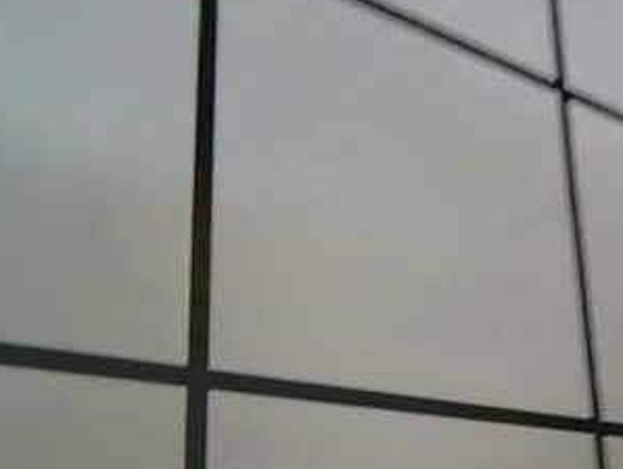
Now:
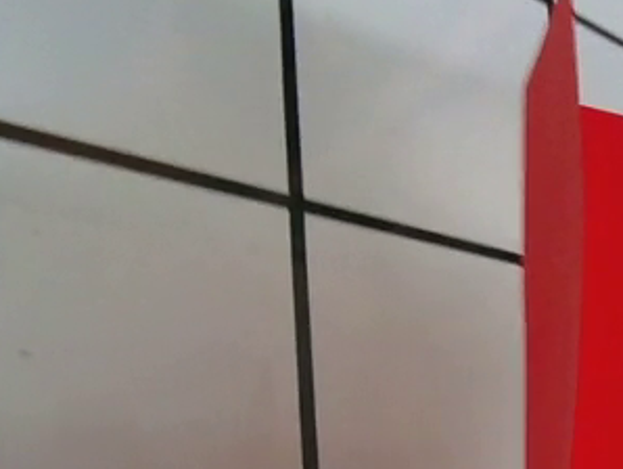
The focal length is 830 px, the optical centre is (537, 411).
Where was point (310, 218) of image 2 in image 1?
[611, 442]
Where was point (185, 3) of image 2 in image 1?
[507, 252]
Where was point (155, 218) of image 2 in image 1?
[501, 463]
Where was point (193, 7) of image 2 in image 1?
[513, 255]
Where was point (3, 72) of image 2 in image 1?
[390, 348]
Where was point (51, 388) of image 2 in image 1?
out of view
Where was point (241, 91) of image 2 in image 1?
[551, 327]
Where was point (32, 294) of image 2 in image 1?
out of view
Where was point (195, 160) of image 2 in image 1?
[524, 401]
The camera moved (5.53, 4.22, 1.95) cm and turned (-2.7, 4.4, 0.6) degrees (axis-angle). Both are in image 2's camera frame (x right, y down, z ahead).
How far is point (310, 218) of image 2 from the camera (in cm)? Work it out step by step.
In image 1: (611, 442)
Lens distortion: small
With the camera's turn undone = (611, 442) rotated by (2.7, -4.4, -0.6) degrees = (547, 402)
Shift in x = 547 - 310 = 237 px
Pixels from centre = 547 - 537 = 10 px
Depth = (focal length * move right - pixels from centre * move ahead) / shift = (830 * 5.53 - 10 * 1.95) / 237 = (4589.9 - 19.5) / 237 = 4570.4 / 237 = 19.3 cm
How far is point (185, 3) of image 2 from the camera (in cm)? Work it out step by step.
In image 1: (507, 252)
Lens distortion: small
With the camera's turn undone = (507, 252) rotated by (2.7, -4.4, -0.6) degrees = (440, 211)
Shift in x = 440 - 185 = 255 px
Pixels from centre = 440 - 537 = -97 px
Depth = (focal length * move right - pixels from centre * move ahead) / shift = (830 * 5.53 - (-97) * 1.95) / 255 = (4589.9 - (-189.15)) / 255 = 4779.05 / 255 = 18.7 cm
